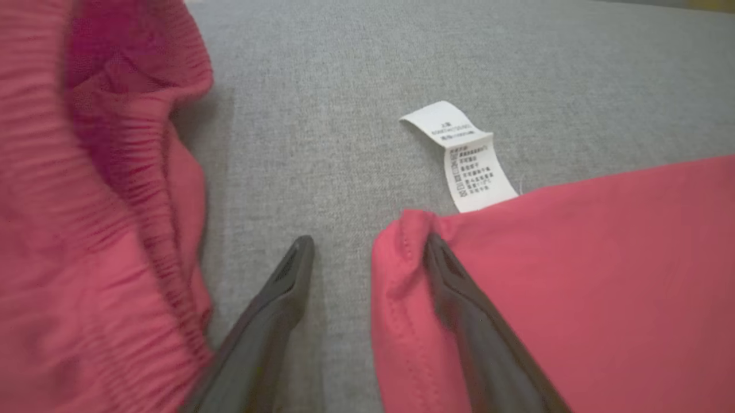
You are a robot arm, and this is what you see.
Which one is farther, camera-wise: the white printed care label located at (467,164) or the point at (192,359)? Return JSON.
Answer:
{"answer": "white printed care label located at (467,164)"}
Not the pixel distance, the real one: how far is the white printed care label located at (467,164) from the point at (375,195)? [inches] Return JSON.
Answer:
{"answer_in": 1.6}
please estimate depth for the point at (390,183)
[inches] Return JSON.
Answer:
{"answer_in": 4.4}
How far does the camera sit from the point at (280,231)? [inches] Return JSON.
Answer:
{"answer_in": 4.1}
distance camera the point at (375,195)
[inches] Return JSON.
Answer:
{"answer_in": 4.3}
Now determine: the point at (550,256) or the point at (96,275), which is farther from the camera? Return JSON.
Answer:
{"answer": "point at (550,256)"}
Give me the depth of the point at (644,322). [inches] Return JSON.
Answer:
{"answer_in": 3.6}
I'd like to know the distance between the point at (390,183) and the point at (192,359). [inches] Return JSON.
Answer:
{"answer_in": 3.3}
